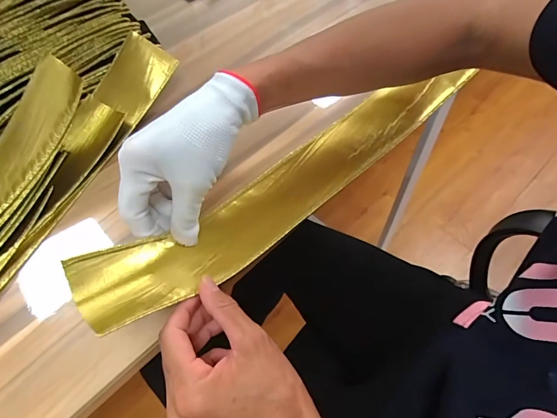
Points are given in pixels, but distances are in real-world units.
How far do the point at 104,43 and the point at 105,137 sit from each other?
0.116m

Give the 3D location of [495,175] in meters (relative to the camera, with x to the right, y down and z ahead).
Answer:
(0.782, -0.123, 1.391)

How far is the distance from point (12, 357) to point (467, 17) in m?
0.423

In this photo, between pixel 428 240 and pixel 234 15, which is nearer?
pixel 234 15

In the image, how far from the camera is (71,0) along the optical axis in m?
0.364

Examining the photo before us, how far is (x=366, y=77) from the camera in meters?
0.306

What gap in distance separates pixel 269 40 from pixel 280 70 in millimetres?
230

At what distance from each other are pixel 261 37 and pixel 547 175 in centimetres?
139.4

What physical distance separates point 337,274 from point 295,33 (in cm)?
34.6

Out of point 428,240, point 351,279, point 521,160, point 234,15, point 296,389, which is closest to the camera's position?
point 296,389

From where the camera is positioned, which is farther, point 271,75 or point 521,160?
point 521,160

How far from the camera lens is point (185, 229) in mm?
282

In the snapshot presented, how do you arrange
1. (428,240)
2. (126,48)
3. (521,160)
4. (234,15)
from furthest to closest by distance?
(521,160) > (428,240) > (234,15) > (126,48)

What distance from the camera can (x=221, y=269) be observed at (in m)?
0.282

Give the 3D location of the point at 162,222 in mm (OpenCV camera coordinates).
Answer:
(-97, 11, 291)

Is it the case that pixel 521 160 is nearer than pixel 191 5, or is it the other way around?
pixel 191 5

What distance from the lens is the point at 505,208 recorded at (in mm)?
1354

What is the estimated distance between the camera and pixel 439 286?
19.59 inches

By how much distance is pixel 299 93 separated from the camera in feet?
0.954

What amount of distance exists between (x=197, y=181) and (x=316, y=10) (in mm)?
363

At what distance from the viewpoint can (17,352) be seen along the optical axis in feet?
0.823

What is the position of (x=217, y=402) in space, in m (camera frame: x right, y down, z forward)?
(-0.035, 0.110, 0.203)

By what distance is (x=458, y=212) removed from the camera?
1.313 metres
